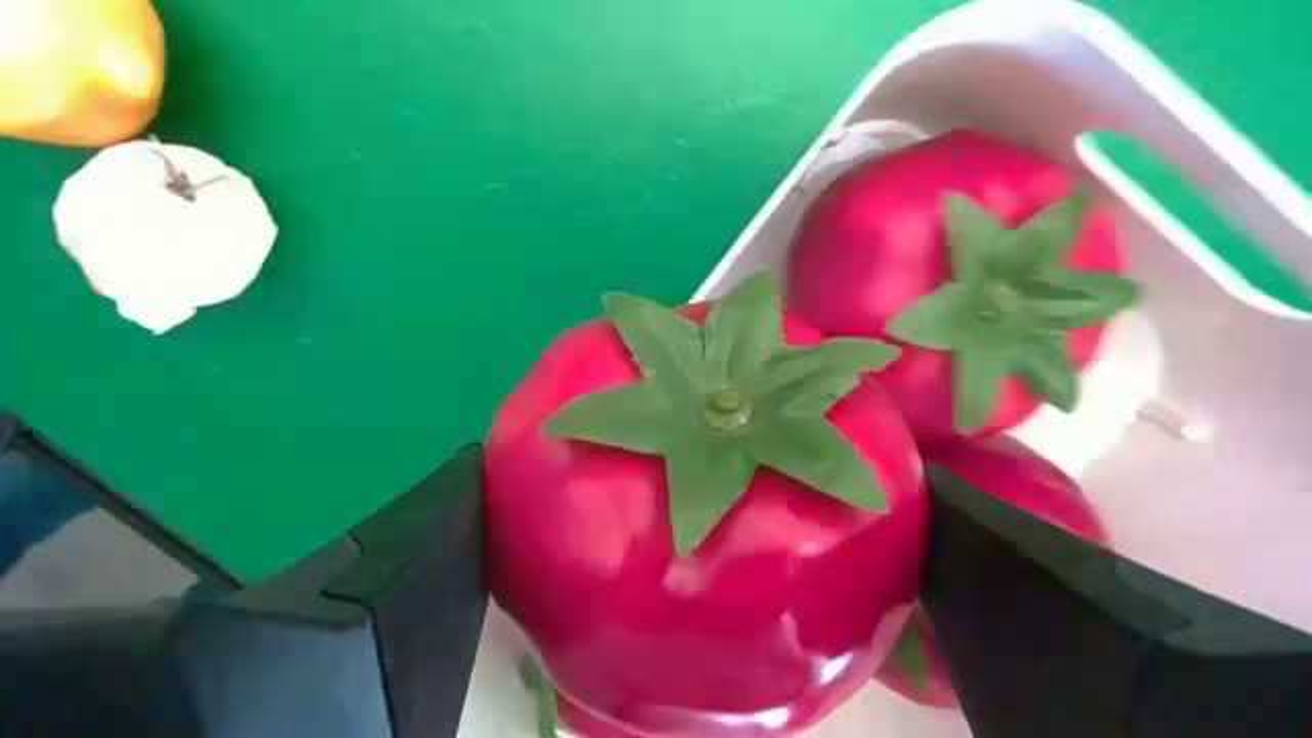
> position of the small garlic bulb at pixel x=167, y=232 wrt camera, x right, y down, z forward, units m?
-0.124, -0.036, 0.167
